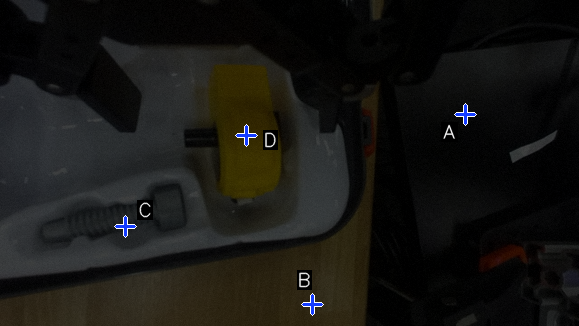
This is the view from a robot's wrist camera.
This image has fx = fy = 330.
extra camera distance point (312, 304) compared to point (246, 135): 7.1cm
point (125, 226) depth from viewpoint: 13.4cm
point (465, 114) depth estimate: 24.9cm
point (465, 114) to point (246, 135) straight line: 18.7cm
